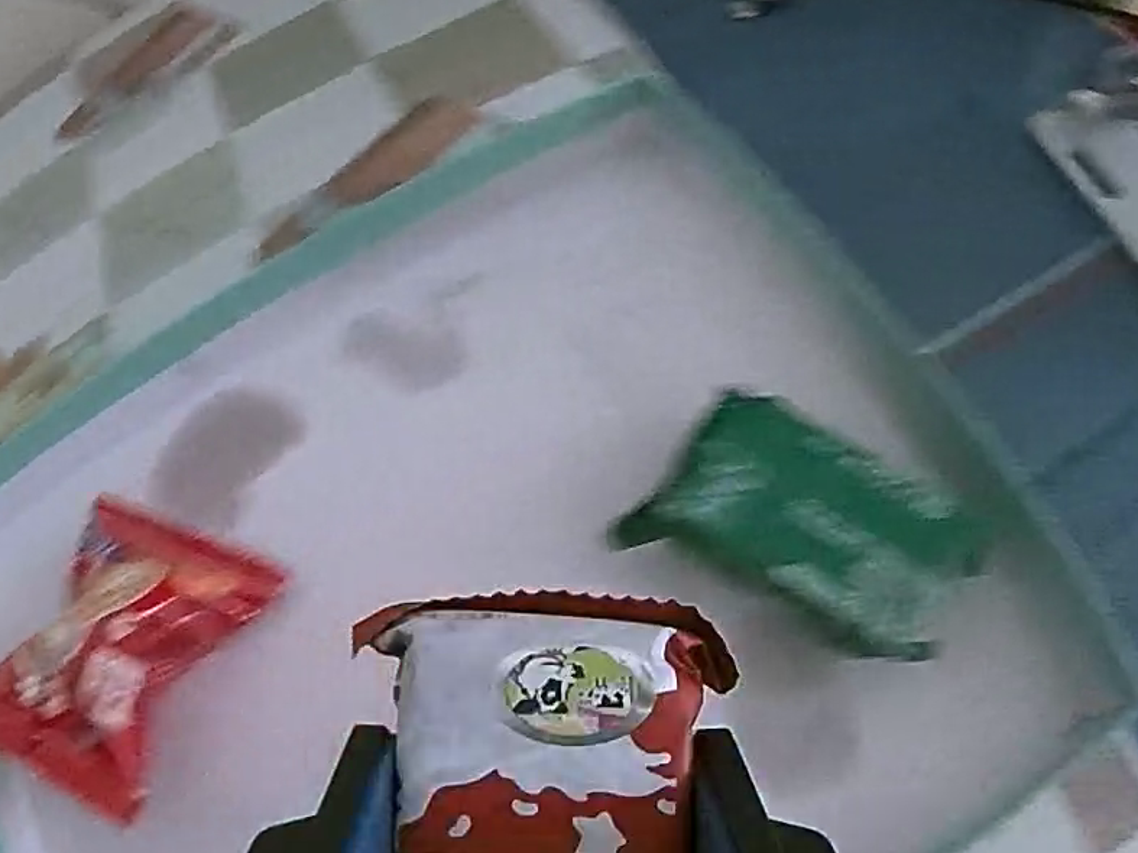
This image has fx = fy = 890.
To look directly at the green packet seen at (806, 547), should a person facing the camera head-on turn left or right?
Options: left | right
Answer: left
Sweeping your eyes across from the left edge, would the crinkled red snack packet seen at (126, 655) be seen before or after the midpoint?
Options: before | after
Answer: before
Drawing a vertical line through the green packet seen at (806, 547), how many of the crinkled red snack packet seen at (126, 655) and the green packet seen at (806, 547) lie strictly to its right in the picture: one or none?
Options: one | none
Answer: none
